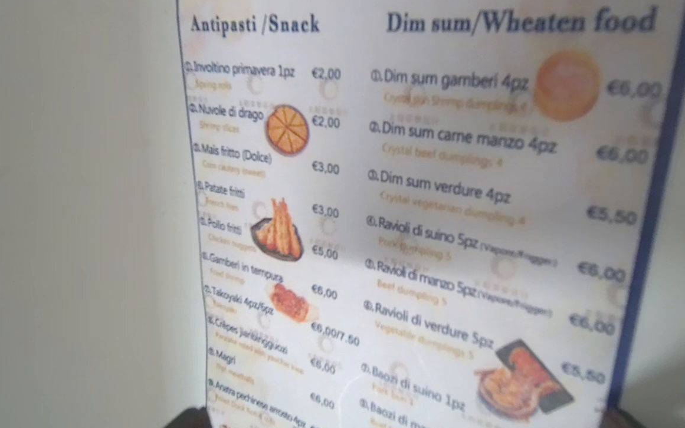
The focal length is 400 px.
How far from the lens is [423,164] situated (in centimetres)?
9.6

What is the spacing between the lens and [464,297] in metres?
0.097

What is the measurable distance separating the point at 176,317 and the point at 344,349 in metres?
0.083

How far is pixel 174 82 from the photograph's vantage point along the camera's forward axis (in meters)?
0.145

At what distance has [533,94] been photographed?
0.078m

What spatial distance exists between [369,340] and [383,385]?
0.54 inches

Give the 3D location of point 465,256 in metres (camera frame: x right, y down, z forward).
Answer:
(0.031, 0.010, 0.095)

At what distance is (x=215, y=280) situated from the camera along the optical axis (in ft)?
0.509

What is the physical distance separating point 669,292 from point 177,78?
0.496 ft

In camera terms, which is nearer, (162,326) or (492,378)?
(492,378)

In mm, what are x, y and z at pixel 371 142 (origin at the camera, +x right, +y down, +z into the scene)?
(8, -18, 104)

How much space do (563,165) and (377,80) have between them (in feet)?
0.160

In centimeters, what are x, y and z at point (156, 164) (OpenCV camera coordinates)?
(-6.7, -1.8, 16.2)

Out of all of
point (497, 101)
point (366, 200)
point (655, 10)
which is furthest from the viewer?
point (366, 200)

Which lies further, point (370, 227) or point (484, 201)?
point (370, 227)

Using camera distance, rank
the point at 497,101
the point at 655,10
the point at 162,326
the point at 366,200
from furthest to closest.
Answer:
the point at 162,326, the point at 366,200, the point at 497,101, the point at 655,10

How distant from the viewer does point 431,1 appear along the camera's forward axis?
8.7cm

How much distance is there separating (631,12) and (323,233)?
0.297 feet

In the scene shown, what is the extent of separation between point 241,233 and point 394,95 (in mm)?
72

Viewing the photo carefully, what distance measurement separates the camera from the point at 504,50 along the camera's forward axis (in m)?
0.080

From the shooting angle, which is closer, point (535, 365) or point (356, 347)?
point (535, 365)

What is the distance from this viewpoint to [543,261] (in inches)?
3.29

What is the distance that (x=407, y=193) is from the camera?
0.331ft
